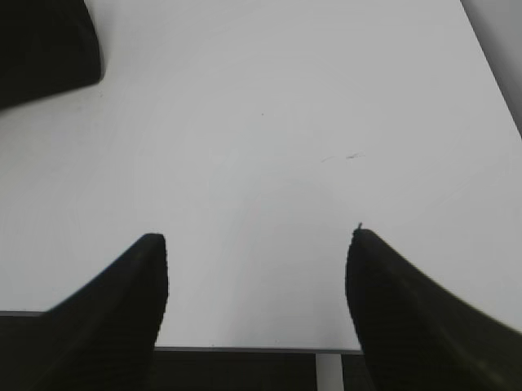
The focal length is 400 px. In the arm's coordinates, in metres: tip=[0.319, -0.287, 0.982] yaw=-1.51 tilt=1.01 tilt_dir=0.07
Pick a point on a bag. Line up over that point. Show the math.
Bag: at (45, 45)
Where the gripper would land: (258, 351)
Gap right in the picture ≈ -0.158 m
Gap up in the picture ≈ 0.211 m
Picture right, in the arm's axes = (cos(yaw), sin(yaw)) = (cos(-1.51), sin(-1.51)) = (0.061, -0.998)
Picture up, in the arm's axes = (-sin(yaw), cos(yaw)) = (0.998, 0.061)
Move = gap right × picture right + gap up × picture up = -0.158 × (0.061, -0.998) + 0.211 × (0.998, 0.061) = (0.201, 0.171) m
Target = tip + move = (0.319, -0.287) + (0.201, 0.171) = (0.520, -0.116) m
Distance to move = √(0.201² + 0.171²) = 0.264 m
Lined up before moving (within 0.02 m)? 0.264 ≥ 0.02, so no
